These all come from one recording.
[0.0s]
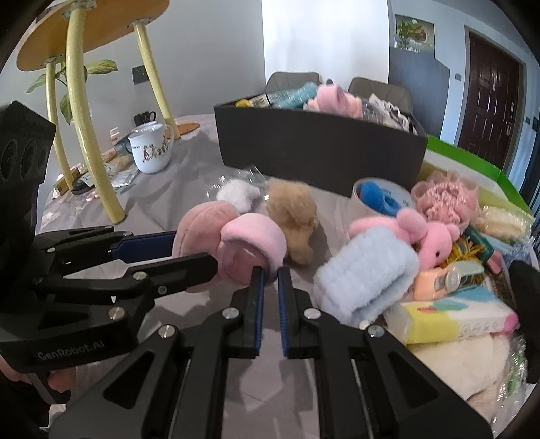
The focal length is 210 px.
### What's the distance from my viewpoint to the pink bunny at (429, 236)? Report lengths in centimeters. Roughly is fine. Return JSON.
{"result_cm": 15}

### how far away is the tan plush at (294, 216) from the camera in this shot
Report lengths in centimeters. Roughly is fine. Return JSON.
{"result_cm": 16}

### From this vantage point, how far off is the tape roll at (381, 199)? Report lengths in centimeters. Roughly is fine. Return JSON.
{"result_cm": 21}

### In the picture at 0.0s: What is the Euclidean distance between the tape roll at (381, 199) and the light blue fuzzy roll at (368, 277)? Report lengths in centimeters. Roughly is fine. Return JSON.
{"result_cm": 12}

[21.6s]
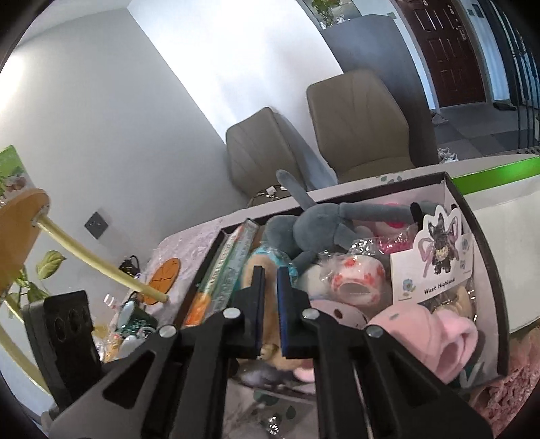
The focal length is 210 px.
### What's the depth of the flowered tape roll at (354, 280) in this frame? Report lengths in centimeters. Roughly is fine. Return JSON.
{"result_cm": 13}

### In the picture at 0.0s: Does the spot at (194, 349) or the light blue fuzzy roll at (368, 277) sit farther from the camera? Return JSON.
{"result": "light blue fuzzy roll at (368, 277)"}

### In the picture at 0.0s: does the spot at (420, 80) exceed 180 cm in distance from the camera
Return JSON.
{"result": false}

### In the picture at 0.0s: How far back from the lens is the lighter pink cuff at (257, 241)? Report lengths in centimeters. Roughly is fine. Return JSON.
{"result_cm": 11}

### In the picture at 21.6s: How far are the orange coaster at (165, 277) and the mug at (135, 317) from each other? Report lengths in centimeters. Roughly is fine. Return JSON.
{"result_cm": 20}

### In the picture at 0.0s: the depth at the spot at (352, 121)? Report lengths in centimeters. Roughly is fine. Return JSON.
{"result_cm": 21}

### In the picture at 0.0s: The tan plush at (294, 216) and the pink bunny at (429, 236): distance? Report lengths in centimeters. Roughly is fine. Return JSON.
{"result_cm": 13}

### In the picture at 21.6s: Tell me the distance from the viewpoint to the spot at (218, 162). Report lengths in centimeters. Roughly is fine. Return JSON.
{"result_cm": 125}

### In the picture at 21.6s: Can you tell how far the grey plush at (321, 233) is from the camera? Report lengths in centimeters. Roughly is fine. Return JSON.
{"result_cm": 19}

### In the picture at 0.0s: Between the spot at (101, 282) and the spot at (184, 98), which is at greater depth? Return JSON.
{"result": "spot at (184, 98)"}

